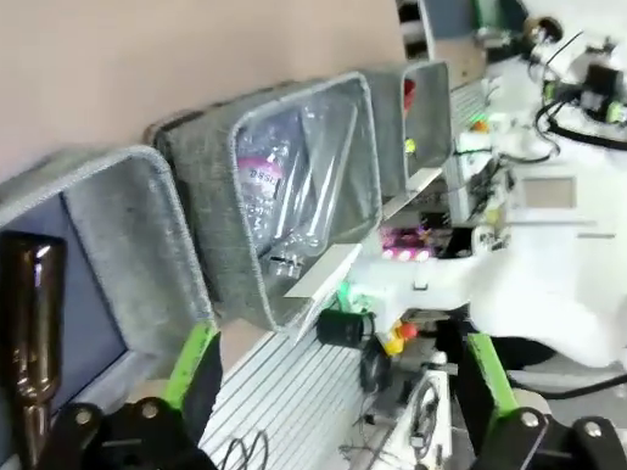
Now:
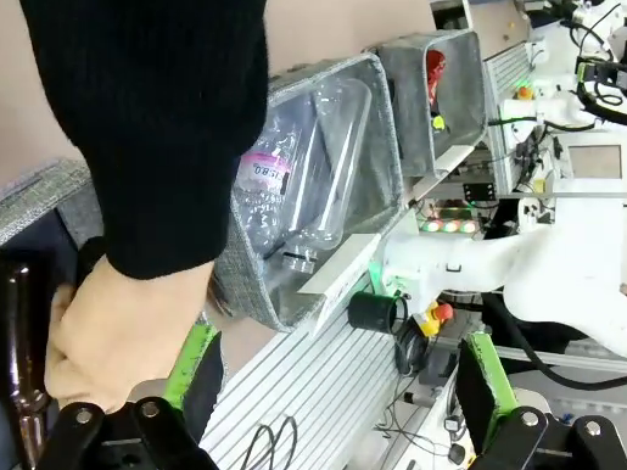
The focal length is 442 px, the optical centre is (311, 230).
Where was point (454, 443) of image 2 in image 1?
[418, 461]
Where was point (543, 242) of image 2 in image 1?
[506, 261]
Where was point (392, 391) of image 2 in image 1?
[357, 409]
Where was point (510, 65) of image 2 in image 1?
[467, 99]
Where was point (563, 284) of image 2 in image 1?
[526, 299]
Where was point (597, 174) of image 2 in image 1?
[550, 204]
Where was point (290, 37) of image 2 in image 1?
[281, 54]
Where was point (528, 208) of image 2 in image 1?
[484, 236]
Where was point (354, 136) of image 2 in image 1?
[341, 149]
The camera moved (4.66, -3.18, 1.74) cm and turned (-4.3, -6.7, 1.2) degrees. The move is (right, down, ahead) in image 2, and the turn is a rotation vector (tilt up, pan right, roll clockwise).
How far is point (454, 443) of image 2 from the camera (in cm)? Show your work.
Match in image 1: (418, 461)
Lens distortion: too large to triangulate
Estimated depth ≈ 115.1 cm
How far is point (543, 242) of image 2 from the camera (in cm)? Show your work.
Match in image 1: (506, 261)
Lens distortion: too large to triangulate
Estimated depth ≈ 79.1 cm
